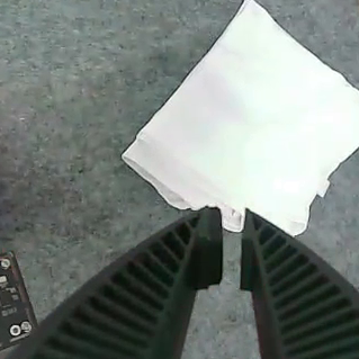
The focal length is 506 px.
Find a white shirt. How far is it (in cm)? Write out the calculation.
Pixel: (257, 123)
Edges: (184, 80), (325, 192)
Apparent span = √((325 − 184)² + (192 − 80)²) = 180 px
Real span ≈ 14.1 cm
Depth = focal length × real span / apparent span = 506 × 14.1 / 180 = 39.6 cm
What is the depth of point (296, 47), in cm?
43.5
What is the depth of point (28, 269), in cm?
31.5
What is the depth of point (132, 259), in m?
0.11
